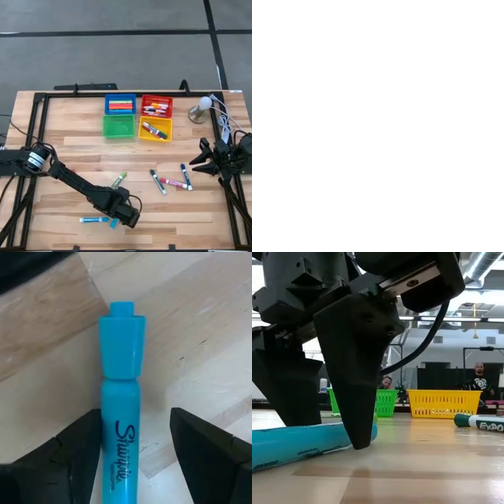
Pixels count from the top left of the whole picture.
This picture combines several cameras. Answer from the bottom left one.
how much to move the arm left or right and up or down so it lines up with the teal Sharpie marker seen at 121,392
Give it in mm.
Left: 8 mm and up: 21 mm.
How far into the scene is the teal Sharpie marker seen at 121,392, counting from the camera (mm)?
88 mm.
